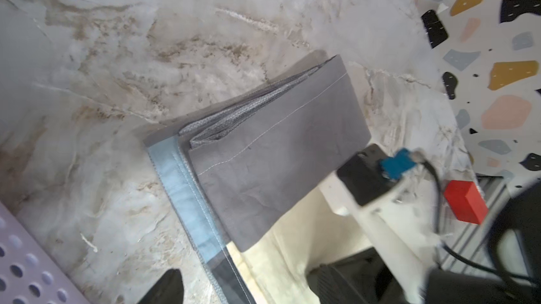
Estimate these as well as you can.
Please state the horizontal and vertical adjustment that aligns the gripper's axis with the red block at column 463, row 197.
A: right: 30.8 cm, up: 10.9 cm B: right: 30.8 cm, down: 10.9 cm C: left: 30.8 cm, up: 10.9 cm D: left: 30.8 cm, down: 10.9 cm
B
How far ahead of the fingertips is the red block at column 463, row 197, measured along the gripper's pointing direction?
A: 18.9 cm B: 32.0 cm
A
